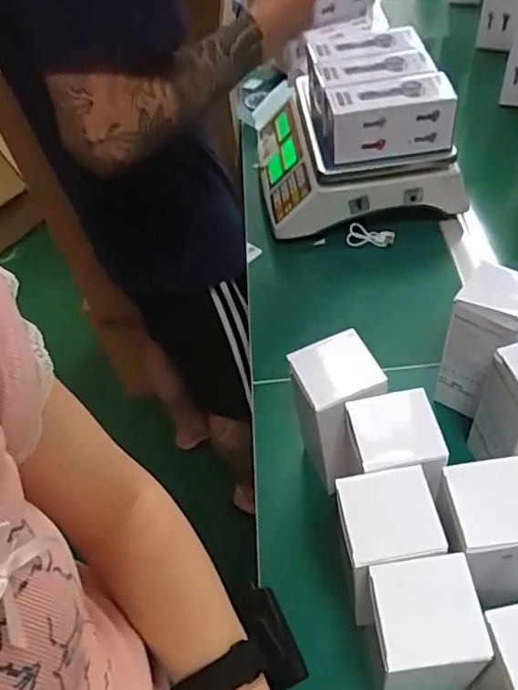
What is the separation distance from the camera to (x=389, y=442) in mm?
460

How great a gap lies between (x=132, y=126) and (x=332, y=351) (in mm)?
276

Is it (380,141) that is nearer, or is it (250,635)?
(250,635)

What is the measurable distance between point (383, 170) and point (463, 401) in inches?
13.94

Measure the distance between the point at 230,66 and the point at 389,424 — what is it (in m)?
0.403

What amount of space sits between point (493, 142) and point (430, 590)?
112.3 cm

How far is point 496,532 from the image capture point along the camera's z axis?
394 mm

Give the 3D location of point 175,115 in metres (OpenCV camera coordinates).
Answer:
(-0.076, -0.215, 0.583)

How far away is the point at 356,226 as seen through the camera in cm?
85.2

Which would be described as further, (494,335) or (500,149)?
(500,149)

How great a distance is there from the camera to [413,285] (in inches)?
31.21

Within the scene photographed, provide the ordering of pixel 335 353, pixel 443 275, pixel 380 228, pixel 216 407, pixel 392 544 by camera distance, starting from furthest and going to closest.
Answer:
pixel 216 407 > pixel 380 228 > pixel 443 275 > pixel 335 353 > pixel 392 544

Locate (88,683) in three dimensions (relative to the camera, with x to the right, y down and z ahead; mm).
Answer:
(-92, 185, 304)

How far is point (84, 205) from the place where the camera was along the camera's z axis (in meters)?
0.919

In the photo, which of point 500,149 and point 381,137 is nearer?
point 381,137

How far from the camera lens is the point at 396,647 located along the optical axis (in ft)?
1.146

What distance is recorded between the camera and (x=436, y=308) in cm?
74.8

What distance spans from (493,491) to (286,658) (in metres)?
0.195

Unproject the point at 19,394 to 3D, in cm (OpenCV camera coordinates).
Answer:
(-11.0, 2.4, 27.4)

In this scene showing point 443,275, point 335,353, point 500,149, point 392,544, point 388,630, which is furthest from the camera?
point 500,149

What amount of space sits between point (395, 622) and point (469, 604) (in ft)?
0.176

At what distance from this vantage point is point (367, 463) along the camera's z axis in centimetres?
45.1

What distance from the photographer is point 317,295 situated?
852 mm
